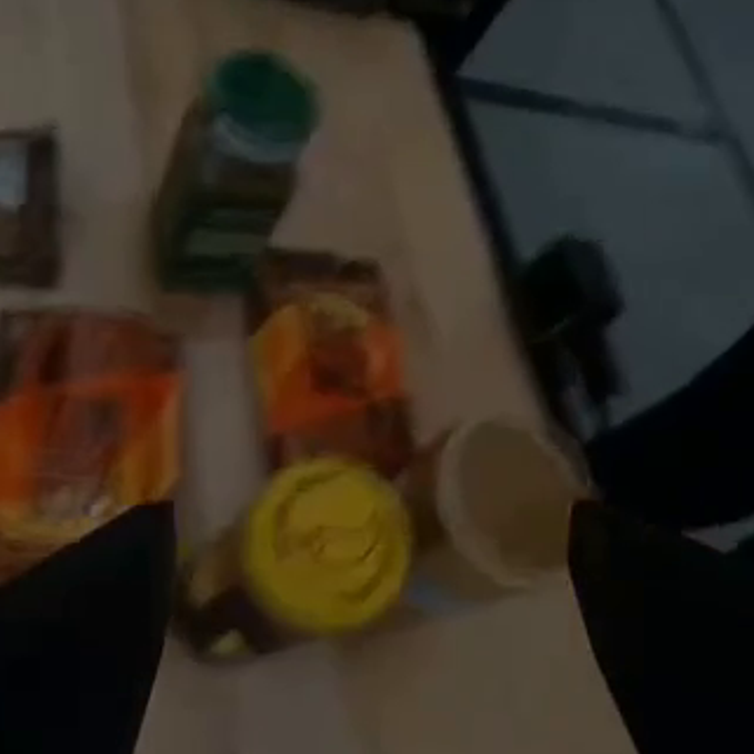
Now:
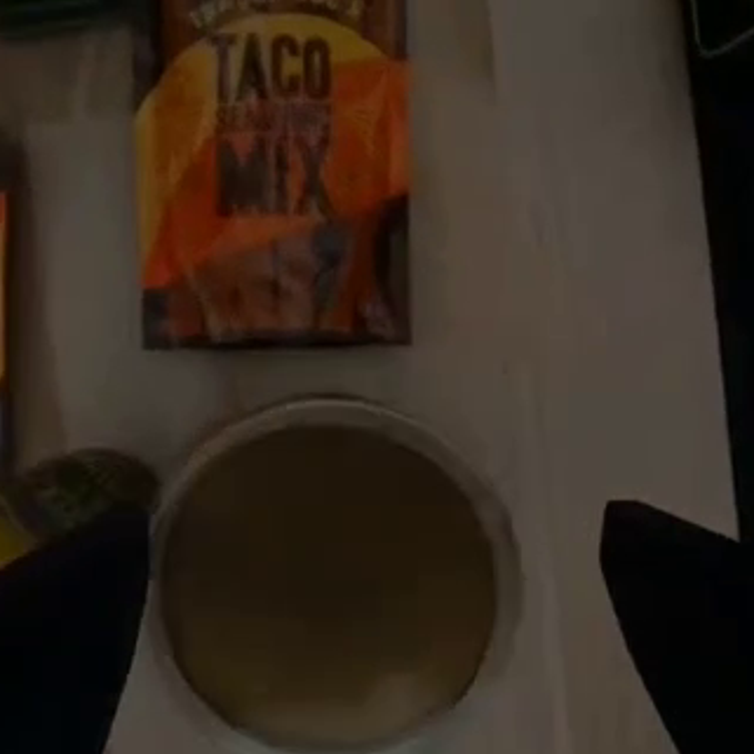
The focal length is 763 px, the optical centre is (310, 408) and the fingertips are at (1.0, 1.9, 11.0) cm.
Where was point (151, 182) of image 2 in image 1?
[267, 376]
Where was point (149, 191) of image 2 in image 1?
[266, 380]
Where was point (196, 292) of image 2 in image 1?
[306, 436]
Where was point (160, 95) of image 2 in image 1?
[268, 330]
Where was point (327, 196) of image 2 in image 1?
[369, 392]
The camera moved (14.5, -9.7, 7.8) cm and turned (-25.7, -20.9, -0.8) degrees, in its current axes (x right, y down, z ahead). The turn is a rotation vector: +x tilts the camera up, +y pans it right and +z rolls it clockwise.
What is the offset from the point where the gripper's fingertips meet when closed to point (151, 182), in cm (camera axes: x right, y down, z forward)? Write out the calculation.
Same point in image 1: (267, 376)
Lens distortion: small
With the camera's turn undone = (267, 376) rotated by (25.7, 20.9, 0.8) degrees = (576, -15)
Disparity in x = 576 - 151 = 425 px
Pixels from centre = 576 - 310 = 266 px
Depth = (focal length * move right - pixels from centre * move ahead) / disparity = (763 * 14.5 - 266 * 7.8) / 425 = (11063.5 - 2074.8) / 425 = 8988.7 / 425 = 21.1 cm
Right of the camera = (x - centre x) * depth / focal length = (151 - 310) * 21.1 / 763 = -4.4 cm
Down from the camera = (y - centre y) * depth / focal length = (182 - 408) * 21.1 / 763 = -6.2 cm
Offset = (right, down, depth) - fingertips = (-4.4, -6.2, 21.1) - (1.0, 1.9, 11.0) = (-5.4, -8.1, 10.1) cm
Would closing now pinch that exact spot? no
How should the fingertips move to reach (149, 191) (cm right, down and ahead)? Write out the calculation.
Same point in image 1: (266, 380)
Lens distortion: small
With the camera's turn undone = (266, 380) rotated by (25.7, 20.9, 0.8) degrees = (574, -9)
Disparity in x = 574 - 149 = 425 px
Pixels from centre = 574 - 310 = 264 px
Depth = (focal length * move right - pixels from centre * move ahead) / disparity = (763 * 14.5 - 264 * 7.8) / 425 = (11063.5 - 2059.2) / 425 = 9004.3 / 425 = 21.2 cm
Right of the camera = (x - centre x) * depth / focal length = (149 - 310) * 21.2 / 763 = -4.5 cm
Down from the camera = (y - centre y) * depth / focal length = (191 - 408) * 21.2 / 763 = -6.0 cm
Offset = (right, down, depth) - fingertips = (-4.5, -6.0, 21.2) - (1.0, 1.9, 11.0) = (-5.5, -7.9, 10.2) cm
Would closing now pinch that exact spot? no
